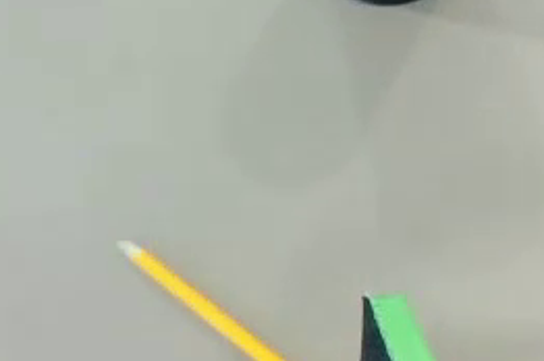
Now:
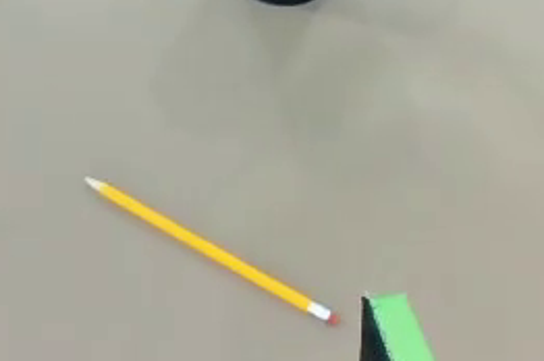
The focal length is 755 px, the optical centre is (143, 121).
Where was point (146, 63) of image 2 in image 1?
[210, 83]
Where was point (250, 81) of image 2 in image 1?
[335, 111]
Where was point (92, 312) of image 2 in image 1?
out of view
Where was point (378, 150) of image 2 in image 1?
[495, 216]
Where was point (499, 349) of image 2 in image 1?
out of view
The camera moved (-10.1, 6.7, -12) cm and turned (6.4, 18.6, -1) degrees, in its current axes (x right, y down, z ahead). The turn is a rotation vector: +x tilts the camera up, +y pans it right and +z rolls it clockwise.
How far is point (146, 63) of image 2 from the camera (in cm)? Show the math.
Match in image 1: (210, 83)
Lens distortion: small
With the camera's turn undone = (210, 83) rotated by (-6.4, -18.6, 1) degrees = (-39, 167)
Parallax in x = -39 - 146 = -185 px
Pixels from centre = -39 - 143 = -182 px
Depth = (focal length * move right - pixels from centre * move ahead) / parallax = (755 * (-10.1) - (-182) * (-12)) / (-185) = (-7625.5 - 2184) / (-185) = -9809.5 / (-185) = 53.0 cm
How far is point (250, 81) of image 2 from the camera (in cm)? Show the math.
Match in image 1: (335, 111)
Lens distortion: small
With the camera's turn undone = (335, 111) rotated by (-6.4, -18.6, 1) degrees = (85, 197)
Parallax in x = 85 - 250 = -165 px
Pixels from centre = 85 - 143 = -58 px
Depth = (focal length * move right - pixels from centre * move ahead) / parallax = (755 * (-10.1) - (-58) * (-12)) / (-165) = (-7625.5 - 696) / (-165) = -8321.5 / (-165) = 50.4 cm
